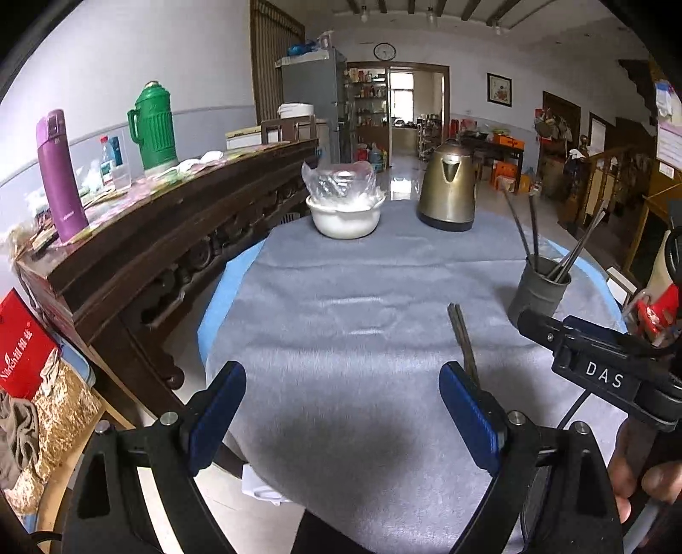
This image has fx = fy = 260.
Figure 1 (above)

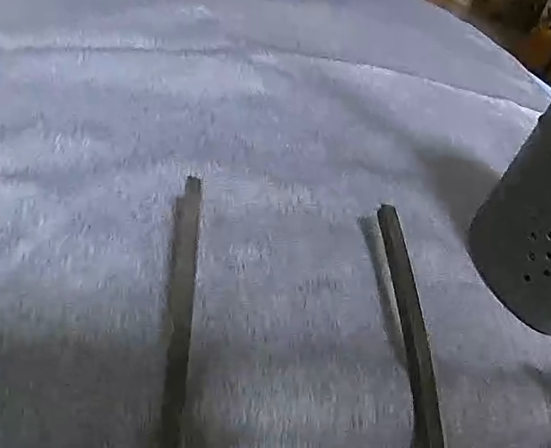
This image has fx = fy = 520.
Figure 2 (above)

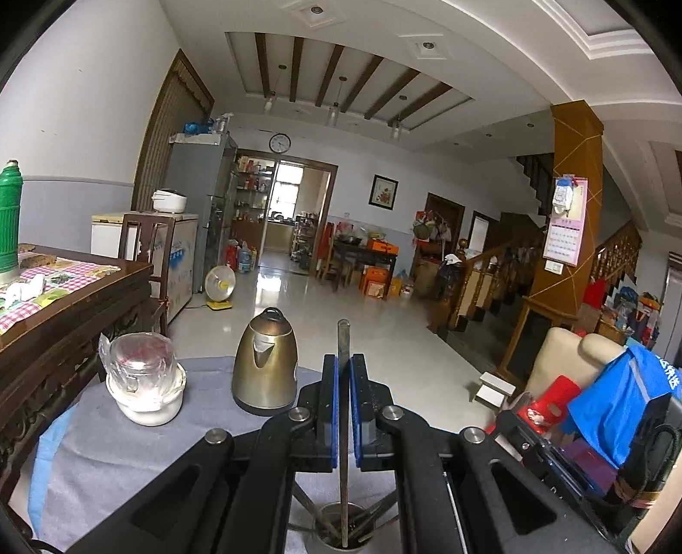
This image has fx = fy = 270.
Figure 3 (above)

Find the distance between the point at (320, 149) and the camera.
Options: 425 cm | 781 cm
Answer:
425 cm
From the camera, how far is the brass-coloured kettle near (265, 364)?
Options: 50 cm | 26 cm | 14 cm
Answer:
50 cm
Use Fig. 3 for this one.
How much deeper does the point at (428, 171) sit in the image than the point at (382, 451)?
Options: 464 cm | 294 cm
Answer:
464 cm
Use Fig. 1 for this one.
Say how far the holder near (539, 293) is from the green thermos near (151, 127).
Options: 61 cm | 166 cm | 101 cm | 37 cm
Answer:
101 cm
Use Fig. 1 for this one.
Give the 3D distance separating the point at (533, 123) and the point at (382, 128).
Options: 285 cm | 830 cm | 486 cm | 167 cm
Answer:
285 cm
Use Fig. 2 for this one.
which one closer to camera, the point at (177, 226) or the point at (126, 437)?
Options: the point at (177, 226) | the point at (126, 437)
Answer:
the point at (126, 437)
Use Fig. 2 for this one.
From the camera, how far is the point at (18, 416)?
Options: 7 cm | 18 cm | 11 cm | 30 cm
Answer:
11 cm
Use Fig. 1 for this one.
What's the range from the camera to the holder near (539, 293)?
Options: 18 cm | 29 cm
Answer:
29 cm
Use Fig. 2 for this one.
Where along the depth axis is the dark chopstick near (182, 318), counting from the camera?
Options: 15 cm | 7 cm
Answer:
15 cm
